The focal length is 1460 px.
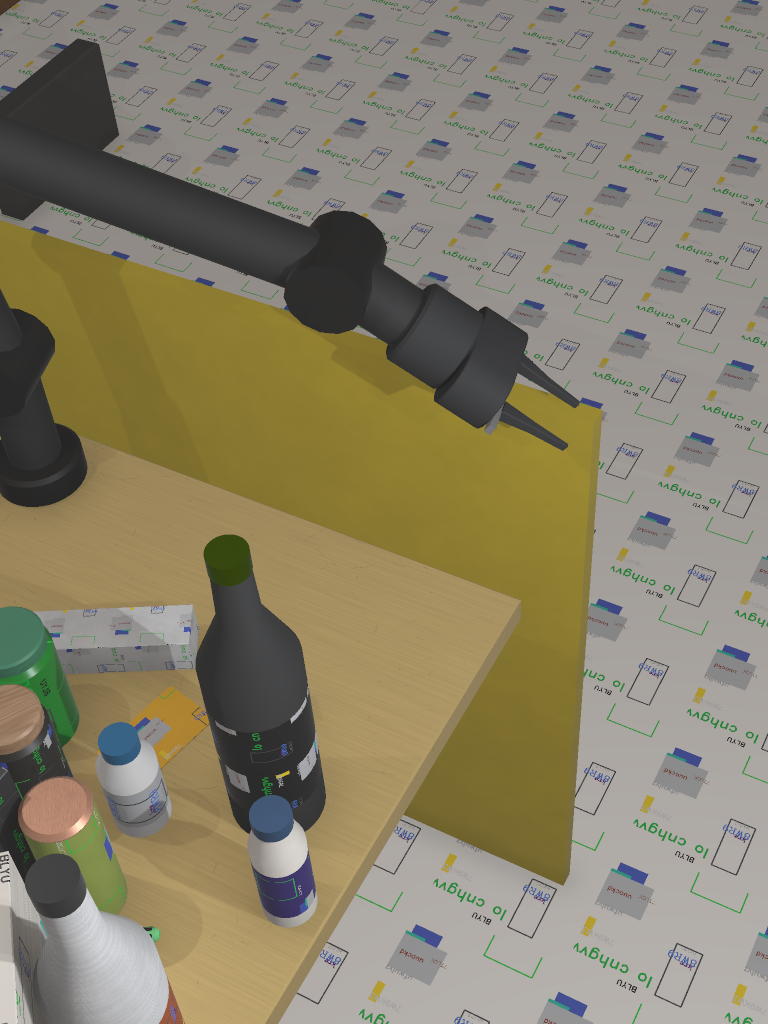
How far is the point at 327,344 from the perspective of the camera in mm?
1380

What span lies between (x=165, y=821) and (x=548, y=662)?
0.54m

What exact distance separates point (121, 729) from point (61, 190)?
1.362 ft

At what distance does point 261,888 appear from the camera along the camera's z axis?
1.06 meters

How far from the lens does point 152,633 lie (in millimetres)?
1241

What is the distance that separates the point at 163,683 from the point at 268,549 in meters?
0.17

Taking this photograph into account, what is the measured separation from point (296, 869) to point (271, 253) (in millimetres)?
467

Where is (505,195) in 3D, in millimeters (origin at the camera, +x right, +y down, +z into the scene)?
(241, -628, 2905)

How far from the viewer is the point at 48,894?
787mm

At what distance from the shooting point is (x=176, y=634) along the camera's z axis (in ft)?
4.06

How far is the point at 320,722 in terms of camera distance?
3.982 feet

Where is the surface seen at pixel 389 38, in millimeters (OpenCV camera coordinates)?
(13, -1079, 3336)

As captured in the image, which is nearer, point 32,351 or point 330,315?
point 330,315

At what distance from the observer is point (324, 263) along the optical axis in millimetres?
1124

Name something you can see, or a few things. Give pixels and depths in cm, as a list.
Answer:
- bottle [257,693]: 100.2 cm

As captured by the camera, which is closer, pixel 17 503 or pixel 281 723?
pixel 281 723

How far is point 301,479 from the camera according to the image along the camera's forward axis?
61.13 inches

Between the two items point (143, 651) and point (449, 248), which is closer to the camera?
point (143, 651)
